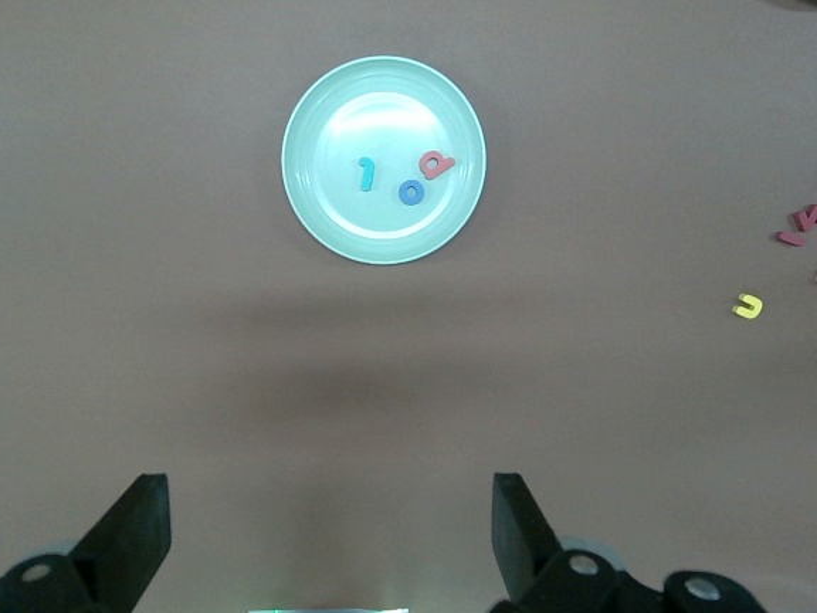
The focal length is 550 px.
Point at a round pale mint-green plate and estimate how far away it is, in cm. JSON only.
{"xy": [360, 129], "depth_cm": 54.5}
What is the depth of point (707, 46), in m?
0.535
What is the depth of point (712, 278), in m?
0.580
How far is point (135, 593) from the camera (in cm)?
12.6
